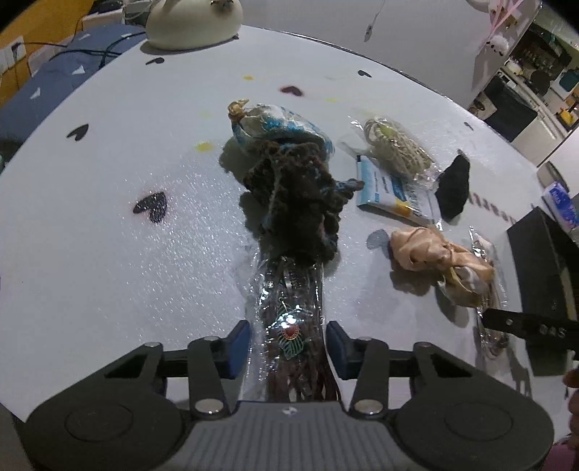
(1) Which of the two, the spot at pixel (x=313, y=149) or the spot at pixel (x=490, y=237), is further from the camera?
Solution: The spot at pixel (x=490, y=237).
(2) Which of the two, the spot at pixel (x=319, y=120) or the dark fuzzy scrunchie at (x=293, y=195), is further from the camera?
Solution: The spot at pixel (x=319, y=120).
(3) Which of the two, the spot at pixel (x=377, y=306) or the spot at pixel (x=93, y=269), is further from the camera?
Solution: The spot at pixel (x=377, y=306).
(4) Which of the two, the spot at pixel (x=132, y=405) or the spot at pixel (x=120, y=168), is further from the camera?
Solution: The spot at pixel (x=120, y=168).
